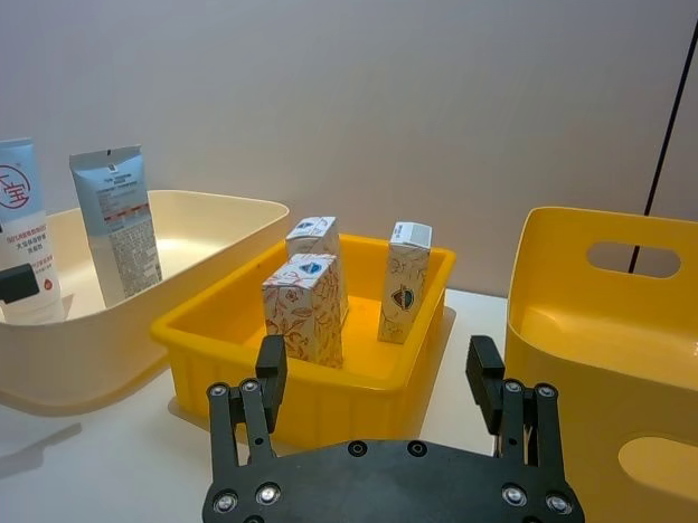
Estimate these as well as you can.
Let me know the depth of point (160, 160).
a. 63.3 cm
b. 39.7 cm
a
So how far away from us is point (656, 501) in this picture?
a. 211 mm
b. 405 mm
a
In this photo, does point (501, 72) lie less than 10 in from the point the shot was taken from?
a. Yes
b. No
b
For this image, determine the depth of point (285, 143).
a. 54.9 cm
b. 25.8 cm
a
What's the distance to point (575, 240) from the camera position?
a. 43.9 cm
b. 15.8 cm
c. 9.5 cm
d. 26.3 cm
a
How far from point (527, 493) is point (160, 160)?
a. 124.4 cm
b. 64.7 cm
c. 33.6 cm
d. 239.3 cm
b
